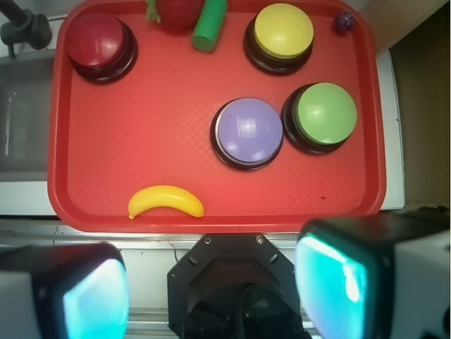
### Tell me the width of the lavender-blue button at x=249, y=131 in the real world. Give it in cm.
~7.6 centimeters

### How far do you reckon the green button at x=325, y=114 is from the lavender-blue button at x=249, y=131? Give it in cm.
~8.8 centimeters

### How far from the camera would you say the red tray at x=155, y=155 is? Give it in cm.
~28.1 centimeters

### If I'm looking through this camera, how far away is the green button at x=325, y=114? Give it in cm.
~25.3 centimeters

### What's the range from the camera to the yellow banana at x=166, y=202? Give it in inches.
~10.2 inches

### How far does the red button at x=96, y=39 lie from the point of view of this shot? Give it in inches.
~9.9 inches

